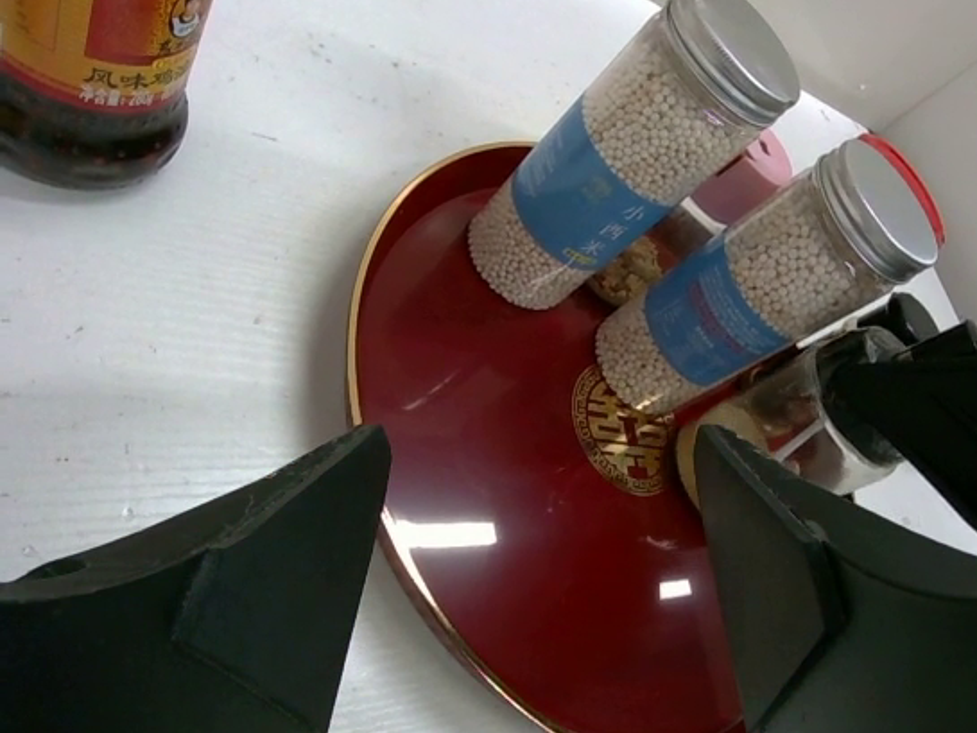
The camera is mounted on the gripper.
Question: distance gripper fingertips→the red-lidded brown jar located at <104, 2>?
Answer: 15.9cm.

Question: how far in front of the tool tip is the dark red plate located at <544, 540>, along the approach
Answer: 4.4cm.

